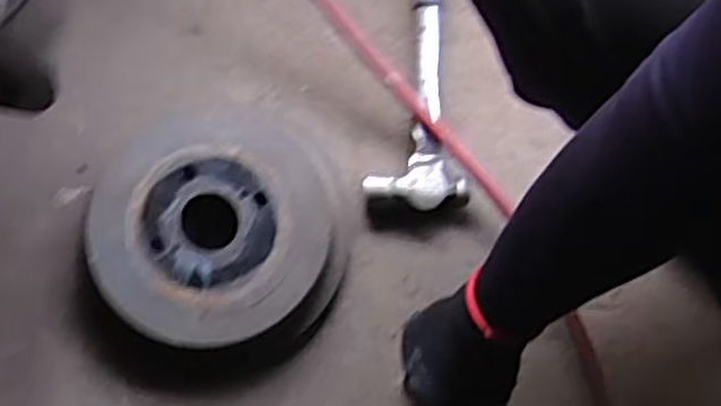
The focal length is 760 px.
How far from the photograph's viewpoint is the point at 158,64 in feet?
2.50

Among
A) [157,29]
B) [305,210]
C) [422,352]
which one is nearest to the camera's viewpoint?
[422,352]

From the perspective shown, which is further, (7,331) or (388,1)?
(388,1)

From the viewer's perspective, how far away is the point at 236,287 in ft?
2.18

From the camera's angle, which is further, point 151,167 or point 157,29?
point 157,29

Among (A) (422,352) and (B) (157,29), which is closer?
(A) (422,352)

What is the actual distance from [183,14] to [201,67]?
62 millimetres

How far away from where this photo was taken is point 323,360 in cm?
70.4

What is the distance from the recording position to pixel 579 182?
415 mm

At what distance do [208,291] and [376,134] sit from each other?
8.86 inches

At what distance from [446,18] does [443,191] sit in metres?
0.18

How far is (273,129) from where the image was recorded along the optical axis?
707 mm

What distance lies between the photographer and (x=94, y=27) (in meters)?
0.76

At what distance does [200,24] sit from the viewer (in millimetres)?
777

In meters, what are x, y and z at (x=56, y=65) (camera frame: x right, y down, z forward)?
(-0.299, -0.135, 0.749)

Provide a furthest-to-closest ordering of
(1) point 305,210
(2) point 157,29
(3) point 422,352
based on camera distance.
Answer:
(2) point 157,29 → (1) point 305,210 → (3) point 422,352

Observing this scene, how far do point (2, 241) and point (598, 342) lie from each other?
1.879ft

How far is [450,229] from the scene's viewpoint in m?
0.73

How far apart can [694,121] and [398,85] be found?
0.40 meters

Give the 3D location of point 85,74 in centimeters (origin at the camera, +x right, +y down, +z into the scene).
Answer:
(-26.9, -12.6, 74.6)

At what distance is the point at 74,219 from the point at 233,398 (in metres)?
0.23

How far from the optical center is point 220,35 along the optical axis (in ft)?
2.54

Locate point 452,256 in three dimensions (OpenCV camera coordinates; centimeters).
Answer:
(8.7, 5.1, 72.5)
